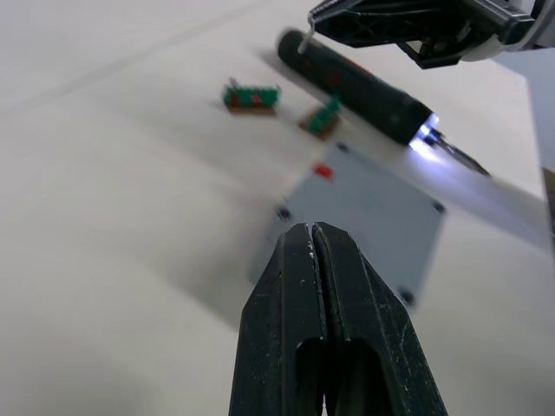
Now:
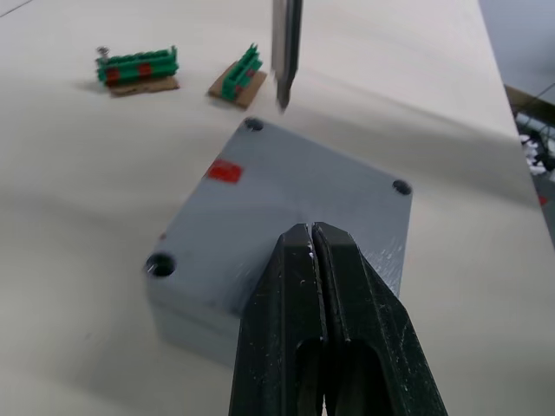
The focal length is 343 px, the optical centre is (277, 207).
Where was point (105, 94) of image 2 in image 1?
[226, 112]
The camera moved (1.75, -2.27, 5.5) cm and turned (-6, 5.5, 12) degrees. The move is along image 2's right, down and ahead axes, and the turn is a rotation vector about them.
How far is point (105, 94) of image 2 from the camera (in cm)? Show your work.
In image 1: (226, 112)
Lens distortion: small
Corrected for the turn = (226, 112) rotated by (6, -5.5, -12) degrees = (166, 87)
Shift in x = 166 − 105 = 61 px
Pixels from centre = 166 − 277 = -111 px
Depth = (focal length × move right − pixels from centre × move ahead) ÷ shift = (343 × 1.75 − (-111) × 5.5) ÷ 61 = (600.25 − (-610.5)) ÷ 61 = 1210.75 ÷ 61 = 19.8 cm
